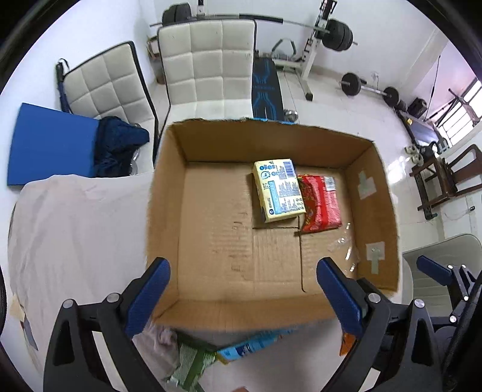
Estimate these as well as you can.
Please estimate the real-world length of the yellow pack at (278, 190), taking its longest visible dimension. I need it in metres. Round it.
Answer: 0.10
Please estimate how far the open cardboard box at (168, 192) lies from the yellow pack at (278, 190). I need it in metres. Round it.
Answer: 0.16
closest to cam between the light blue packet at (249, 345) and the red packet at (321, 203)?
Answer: light blue packet
